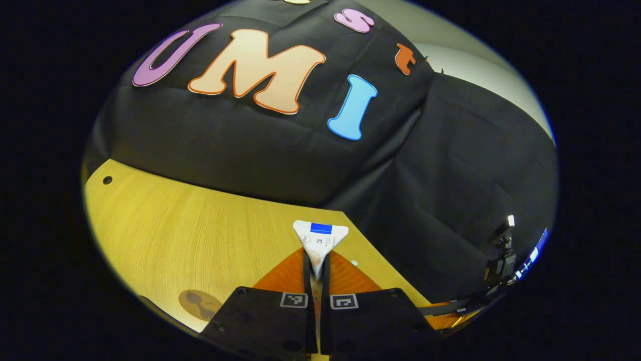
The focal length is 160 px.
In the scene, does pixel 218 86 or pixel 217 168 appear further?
pixel 217 168

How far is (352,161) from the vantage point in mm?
704

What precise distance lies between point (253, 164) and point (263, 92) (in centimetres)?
26.8

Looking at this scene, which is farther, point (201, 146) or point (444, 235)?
point (444, 235)

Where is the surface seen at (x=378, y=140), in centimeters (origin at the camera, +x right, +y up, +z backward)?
(27.3, 22.8, -70.7)

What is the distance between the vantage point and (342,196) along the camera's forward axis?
788 mm

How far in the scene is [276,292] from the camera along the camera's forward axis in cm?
6.6

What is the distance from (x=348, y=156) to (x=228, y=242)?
57.6 cm

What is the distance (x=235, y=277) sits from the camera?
10.16 inches

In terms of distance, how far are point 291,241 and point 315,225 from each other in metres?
0.33

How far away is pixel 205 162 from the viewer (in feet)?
1.35

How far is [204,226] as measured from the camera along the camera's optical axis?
331 mm

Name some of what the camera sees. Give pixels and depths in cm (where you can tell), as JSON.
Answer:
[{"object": "toothpaste", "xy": [321, 235], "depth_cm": 13.2}, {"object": "coaster", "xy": [199, 304]}, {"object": "table", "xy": [175, 230]}]

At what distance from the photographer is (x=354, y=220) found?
85.3cm

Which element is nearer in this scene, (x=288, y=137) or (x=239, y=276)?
(x=239, y=276)

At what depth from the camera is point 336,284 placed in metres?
0.08

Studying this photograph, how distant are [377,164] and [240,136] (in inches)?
25.77

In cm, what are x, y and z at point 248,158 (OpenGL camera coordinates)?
(-24.1, 9.0, -48.5)
